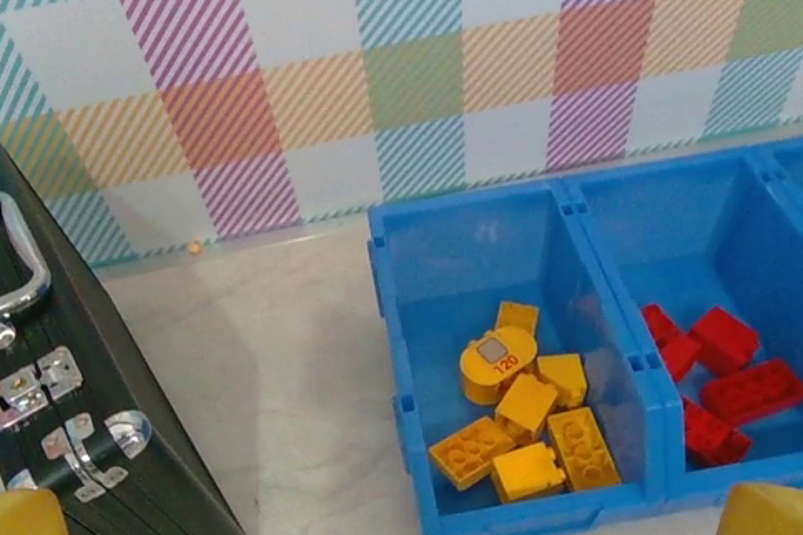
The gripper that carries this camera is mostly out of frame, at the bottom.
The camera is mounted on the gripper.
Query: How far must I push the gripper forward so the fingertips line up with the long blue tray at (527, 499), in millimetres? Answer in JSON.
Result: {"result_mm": 263}
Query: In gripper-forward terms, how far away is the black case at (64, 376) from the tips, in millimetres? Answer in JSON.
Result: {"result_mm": 187}
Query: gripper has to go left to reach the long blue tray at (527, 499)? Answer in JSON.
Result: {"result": false}
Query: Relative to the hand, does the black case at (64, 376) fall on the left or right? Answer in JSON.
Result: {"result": "left"}
